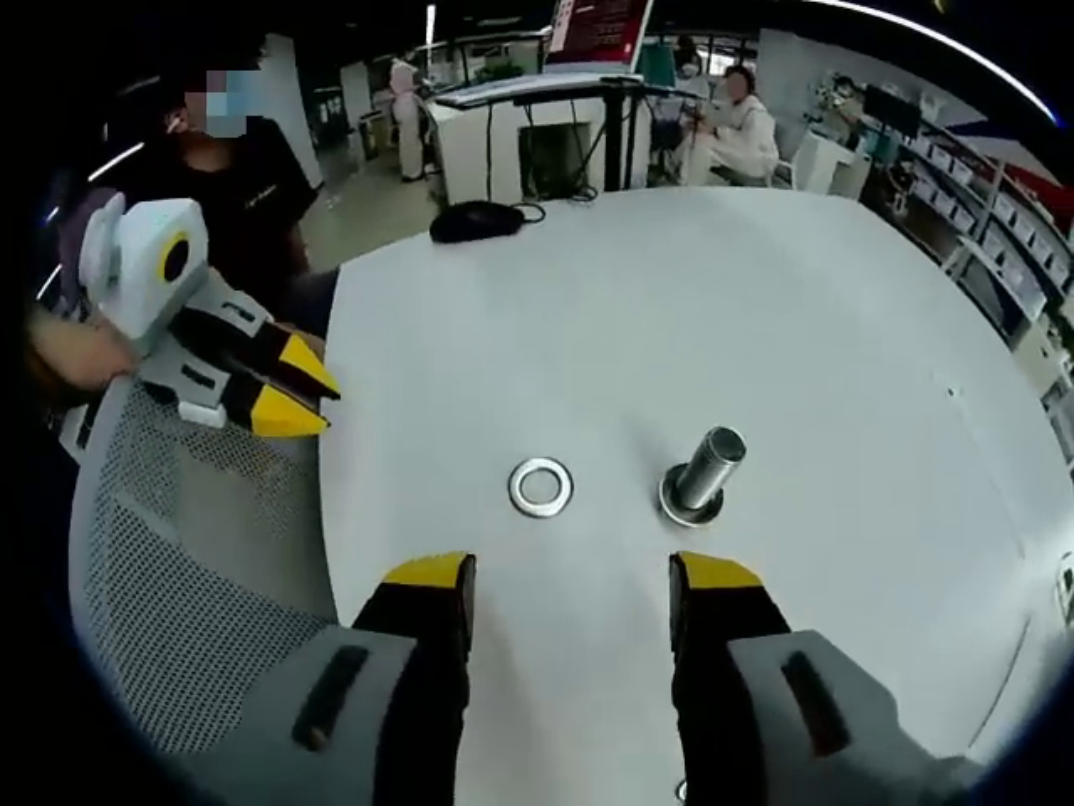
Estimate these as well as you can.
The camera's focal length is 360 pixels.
Vertical direction of the washer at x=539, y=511 from the black mouse in the frame: down
the washer is the destination; in depth from the camera, the black mouse goes closer
